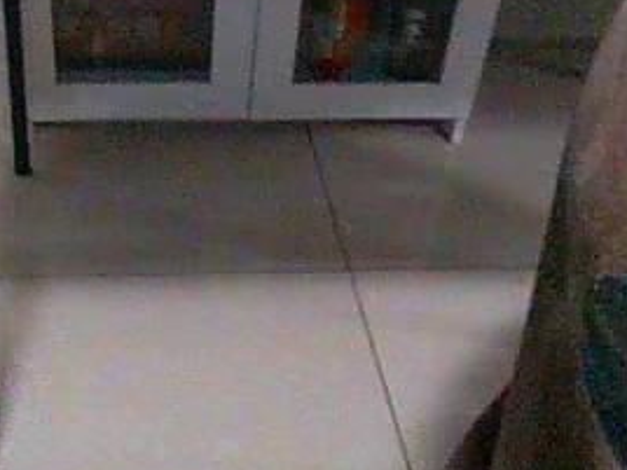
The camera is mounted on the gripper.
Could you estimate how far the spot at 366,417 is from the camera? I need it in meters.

1.054 m

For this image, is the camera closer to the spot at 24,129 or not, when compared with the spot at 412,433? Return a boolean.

false

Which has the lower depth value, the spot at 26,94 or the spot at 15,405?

the spot at 15,405

